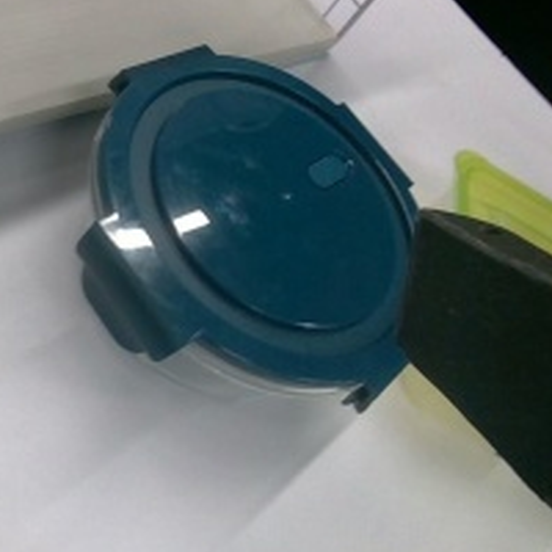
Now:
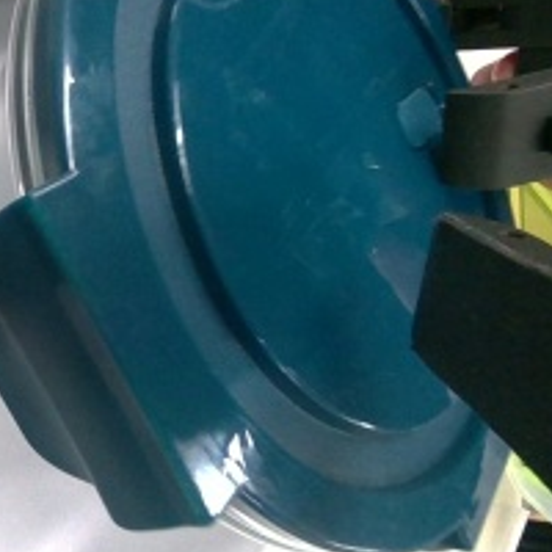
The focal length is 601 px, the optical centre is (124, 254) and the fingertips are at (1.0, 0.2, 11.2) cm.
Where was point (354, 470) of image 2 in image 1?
[289, 345]
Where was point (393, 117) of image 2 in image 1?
[304, 173]
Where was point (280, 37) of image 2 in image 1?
[228, 148]
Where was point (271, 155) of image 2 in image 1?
[219, 200]
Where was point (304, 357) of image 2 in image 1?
[251, 293]
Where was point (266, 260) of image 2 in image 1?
[213, 246]
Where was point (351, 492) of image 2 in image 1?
[286, 354]
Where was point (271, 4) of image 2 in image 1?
[223, 133]
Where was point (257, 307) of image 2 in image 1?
[219, 271]
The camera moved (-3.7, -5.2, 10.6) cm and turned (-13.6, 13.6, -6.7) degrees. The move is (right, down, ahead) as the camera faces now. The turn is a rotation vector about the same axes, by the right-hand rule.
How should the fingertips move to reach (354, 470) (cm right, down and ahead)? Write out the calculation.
Same point in image 1: (289, 345)
Lens distortion: small
Without the rotation = (289, 345) rotated by (13.6, -13.6, 6.7) degrees = (138, 210)
Shift in y = 210 − 470 = -260 px
Pixels from centre = 210 − 254 = -44 px
Depth = (focal length × move down − pixels from centre × move ahead) / shift = (601 × (-5.2) − (-44) × 10.6) / (-260) = (-3125.2 − (-466.4)) / (-260) = -2658.8 / (-260) = 10.2 cm
Right of the camera = (x − centre x) × depth / focal length = (354 − 124) × 10.2 / 601 = 3.9 cm
Down from the camera = (y − centre y) × depth / focal length = (470 − 254) × 10.2 / 601 = 3.7 cm
From the fingertips = (right, down, depth) − fingertips = (3.9, 3.7, 10.2) − (1.0, 0.2, 11.2) = (2.9, 3.5, -1.0) cm
Between the fingers? no
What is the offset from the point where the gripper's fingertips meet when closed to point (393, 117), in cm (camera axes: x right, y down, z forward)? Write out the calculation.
Same point in image 1: (304, 173)
Lens distortion: small
Without the rotation = (304, 173) rotated by (13.6, -13.6, 6.7) degrees = (179, 41)
Shift in x = 179 − 393 = -214 px
Pixels from centre = 179 − 124 = 55 px
Depth = (focal length × move right − pixels from centre × move ahead) / shift = (601 × (-3.7) − 55 × 10.6) / (-214) = (-2223.7 − 583) / (-214) = -2806.7 / (-214) = 13.1 cm
Right of the camera = (x − centre x) × depth / focal length = (393 − 124) × 13.1 / 601 = 5.9 cm
Down from the camera = (y − centre y) × depth / focal length = (117 − 254) × 13.1 / 601 = -3.0 cm
From the fingertips = (right, down, depth) − fingertips = (5.9, -3.0, 13.1) − (1.0, 0.2, 11.2) = (4.9, -3.2, 1.9) cm
Between the fingers? no
